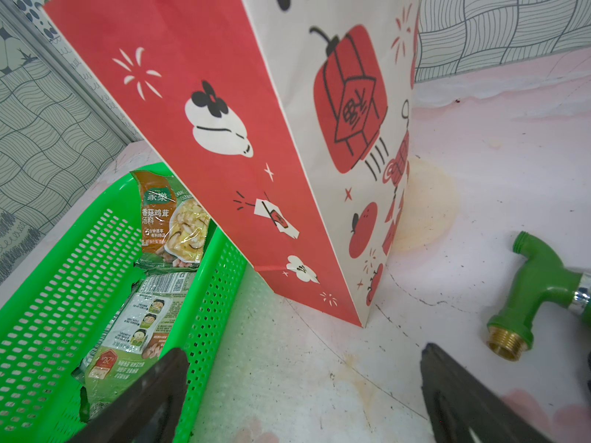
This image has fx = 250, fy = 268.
> If a robot that mixes up left and right were told to grab the one on the left in this view, which of the packet at (174, 219) or the green tap fitting at (580, 291) would it grab?
the green tap fitting
> To have a horizontal scan of the image reach the packet at (174, 219) only after the green tap fitting at (580, 291), should it begin at the left or right edge?
right
